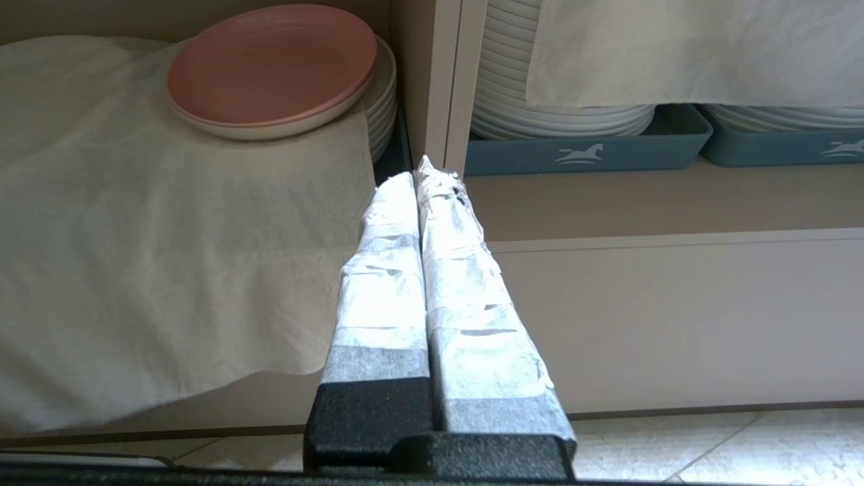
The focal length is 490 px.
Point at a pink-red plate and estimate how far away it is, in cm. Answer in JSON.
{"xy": [270, 74], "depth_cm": 45.2}
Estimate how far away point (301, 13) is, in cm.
49.8
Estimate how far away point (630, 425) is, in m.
0.666
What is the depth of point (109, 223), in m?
0.389
